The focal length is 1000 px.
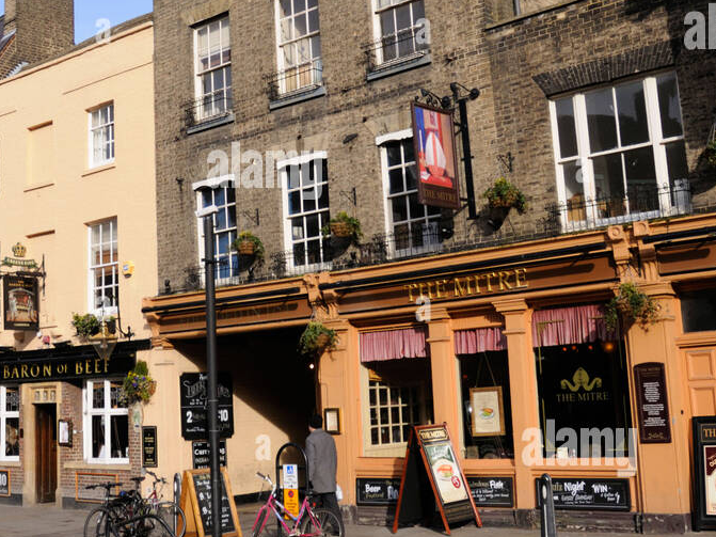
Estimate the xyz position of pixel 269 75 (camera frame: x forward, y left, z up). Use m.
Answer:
(19.44, 1.74, 3.81)

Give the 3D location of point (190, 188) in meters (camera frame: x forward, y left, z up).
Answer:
(20.63, 3.51, 1.67)

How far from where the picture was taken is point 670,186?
581 inches

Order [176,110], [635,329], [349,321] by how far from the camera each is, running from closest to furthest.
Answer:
[635,329] < [349,321] < [176,110]

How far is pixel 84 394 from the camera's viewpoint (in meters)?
22.4

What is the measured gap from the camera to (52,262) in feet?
76.2

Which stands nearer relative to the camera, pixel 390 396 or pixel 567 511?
pixel 567 511

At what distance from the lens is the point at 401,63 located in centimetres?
1740

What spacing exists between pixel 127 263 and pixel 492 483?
9.51 metres

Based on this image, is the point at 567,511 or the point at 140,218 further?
the point at 140,218

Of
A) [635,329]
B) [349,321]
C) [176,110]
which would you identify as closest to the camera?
[635,329]

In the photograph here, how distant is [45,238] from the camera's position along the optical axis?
23.5 metres

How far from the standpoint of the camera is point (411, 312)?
17.1 meters

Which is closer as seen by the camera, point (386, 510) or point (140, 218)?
point (386, 510)

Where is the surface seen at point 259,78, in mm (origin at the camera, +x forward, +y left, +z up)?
(19607, 1951, 3778)

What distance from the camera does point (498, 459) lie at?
16.2m

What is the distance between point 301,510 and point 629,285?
18.1 ft

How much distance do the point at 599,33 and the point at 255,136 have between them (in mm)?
7078

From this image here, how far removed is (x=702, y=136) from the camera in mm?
14402

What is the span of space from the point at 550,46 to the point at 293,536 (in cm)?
837

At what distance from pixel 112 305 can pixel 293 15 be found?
24.9 feet

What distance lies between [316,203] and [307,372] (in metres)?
5.14

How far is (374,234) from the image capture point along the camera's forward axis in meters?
17.6
